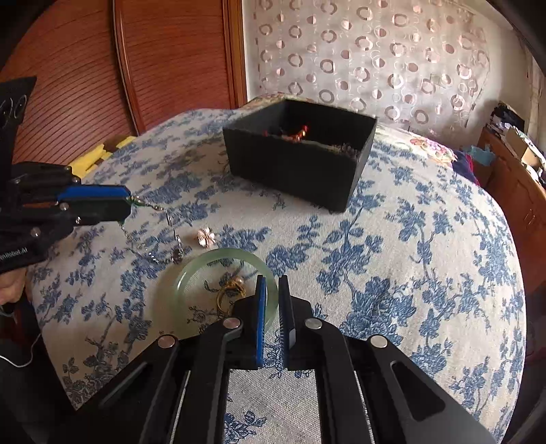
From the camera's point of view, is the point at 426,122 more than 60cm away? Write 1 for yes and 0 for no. 1
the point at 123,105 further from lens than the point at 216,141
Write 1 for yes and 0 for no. 1
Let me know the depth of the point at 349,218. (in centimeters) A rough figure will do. 18cm
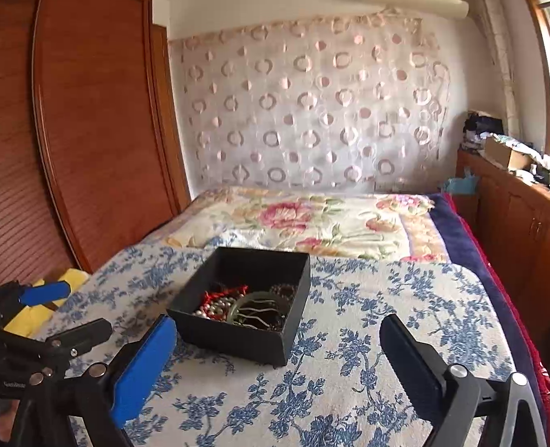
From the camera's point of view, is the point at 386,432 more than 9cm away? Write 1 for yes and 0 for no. 1
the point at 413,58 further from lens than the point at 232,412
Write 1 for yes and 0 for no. 1
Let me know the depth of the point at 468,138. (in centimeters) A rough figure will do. 151cm
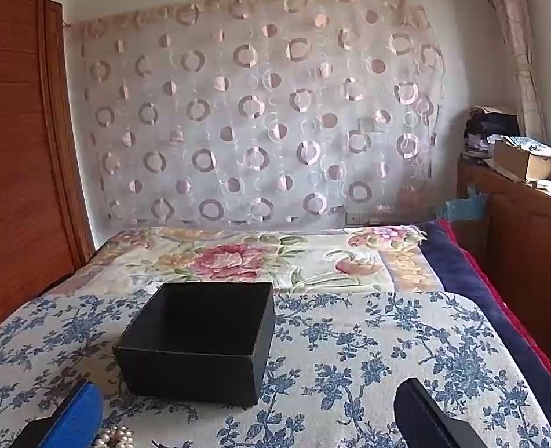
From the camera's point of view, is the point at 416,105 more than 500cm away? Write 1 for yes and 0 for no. 0
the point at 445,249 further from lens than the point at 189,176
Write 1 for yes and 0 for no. 0
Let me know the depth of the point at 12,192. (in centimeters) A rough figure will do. 99cm
